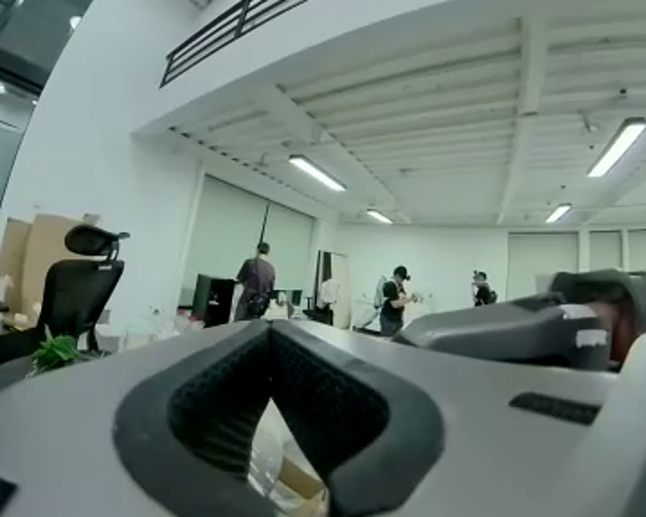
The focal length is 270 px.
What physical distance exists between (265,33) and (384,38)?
0.872 m

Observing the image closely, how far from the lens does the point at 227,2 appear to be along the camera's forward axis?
232.3 centimetres

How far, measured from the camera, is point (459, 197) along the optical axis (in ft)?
14.428

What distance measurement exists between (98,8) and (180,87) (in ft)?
6.205

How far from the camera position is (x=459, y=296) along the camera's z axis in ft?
18.460

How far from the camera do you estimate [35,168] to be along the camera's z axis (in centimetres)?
168.7

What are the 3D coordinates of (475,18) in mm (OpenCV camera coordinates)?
(842, -1115, 980)

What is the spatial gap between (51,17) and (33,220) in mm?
2563

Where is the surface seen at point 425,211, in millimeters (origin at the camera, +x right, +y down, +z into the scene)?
(2106, -887, 5493)

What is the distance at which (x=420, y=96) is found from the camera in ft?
6.540

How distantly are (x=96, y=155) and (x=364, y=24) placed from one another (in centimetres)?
297.9

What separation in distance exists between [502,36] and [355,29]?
1000 millimetres

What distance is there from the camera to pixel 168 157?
2.980 metres

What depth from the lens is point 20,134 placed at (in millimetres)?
1589

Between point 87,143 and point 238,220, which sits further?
point 238,220

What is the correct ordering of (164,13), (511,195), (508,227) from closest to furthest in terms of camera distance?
1. (164,13)
2. (511,195)
3. (508,227)

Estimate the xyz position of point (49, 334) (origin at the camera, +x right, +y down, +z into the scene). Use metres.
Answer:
(-0.828, 0.300, 0.613)

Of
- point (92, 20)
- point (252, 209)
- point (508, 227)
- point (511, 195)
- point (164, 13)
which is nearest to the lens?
point (92, 20)

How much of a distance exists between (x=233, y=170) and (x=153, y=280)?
206.1 centimetres

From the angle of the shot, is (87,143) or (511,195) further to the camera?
(511,195)

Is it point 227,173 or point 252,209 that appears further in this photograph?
point 252,209

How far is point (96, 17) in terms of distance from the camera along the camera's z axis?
165.7 centimetres

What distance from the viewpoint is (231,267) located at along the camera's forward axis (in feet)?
14.229
